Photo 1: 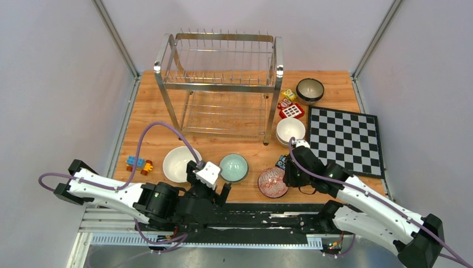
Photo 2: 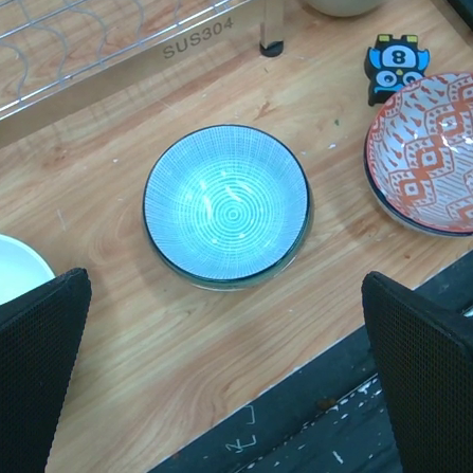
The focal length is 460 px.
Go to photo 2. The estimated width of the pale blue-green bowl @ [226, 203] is 11.3 cm.
